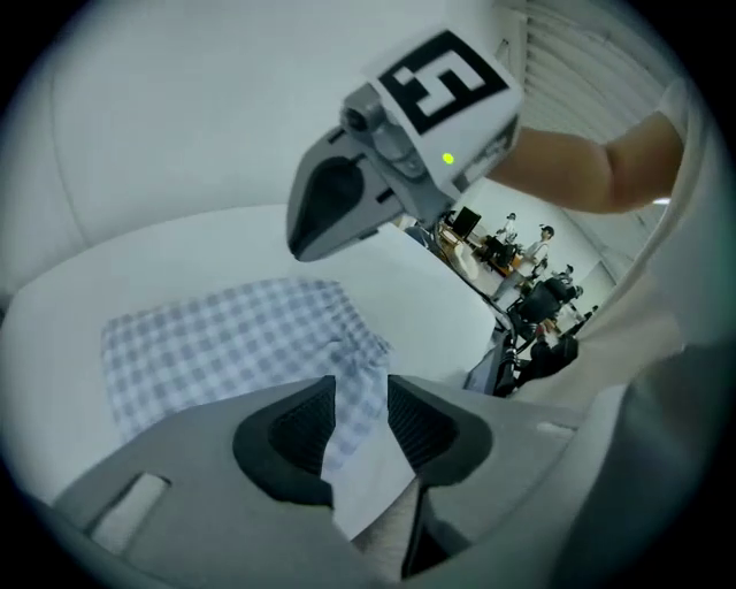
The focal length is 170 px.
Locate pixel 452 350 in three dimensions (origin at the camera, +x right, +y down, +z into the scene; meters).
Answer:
(0.152, 0.101, 0.274)

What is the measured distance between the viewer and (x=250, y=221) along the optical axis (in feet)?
1.108

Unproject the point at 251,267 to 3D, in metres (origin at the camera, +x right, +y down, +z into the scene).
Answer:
(-0.185, -0.040, 0.255)

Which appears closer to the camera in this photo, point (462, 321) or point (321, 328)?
point (321, 328)

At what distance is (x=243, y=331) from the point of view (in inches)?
6.56

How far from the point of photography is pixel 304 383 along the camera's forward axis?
9.5cm

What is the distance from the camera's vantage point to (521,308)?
2.028 meters

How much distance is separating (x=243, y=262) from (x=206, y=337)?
0.496ft

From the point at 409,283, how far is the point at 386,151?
11.53 inches

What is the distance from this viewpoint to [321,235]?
134 mm

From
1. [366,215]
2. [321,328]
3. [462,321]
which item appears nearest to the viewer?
[366,215]

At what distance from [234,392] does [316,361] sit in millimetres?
92

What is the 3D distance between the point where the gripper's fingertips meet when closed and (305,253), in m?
0.109

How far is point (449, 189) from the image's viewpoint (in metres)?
0.080

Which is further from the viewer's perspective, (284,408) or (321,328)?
(321,328)

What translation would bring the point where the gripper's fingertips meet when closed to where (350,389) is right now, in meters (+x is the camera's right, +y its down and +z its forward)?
(-0.024, 0.056, 0.070)

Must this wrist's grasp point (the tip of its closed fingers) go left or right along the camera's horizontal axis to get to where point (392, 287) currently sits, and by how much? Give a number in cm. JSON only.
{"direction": "right", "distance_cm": 4.7}

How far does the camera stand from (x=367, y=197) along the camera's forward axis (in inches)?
4.55

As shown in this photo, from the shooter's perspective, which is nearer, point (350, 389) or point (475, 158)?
point (475, 158)

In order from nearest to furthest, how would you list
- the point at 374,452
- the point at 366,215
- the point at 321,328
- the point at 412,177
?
the point at 412,177, the point at 366,215, the point at 374,452, the point at 321,328

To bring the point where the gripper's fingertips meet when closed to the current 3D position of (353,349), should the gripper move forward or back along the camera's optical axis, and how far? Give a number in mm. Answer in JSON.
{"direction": "forward", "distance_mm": 109}

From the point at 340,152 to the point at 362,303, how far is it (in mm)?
211

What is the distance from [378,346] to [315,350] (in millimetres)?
86

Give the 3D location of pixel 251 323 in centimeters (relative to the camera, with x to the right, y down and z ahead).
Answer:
(-12.7, 3.6, 17.4)

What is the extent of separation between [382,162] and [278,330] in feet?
0.632

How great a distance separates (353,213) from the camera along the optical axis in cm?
12.2

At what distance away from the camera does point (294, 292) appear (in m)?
0.224
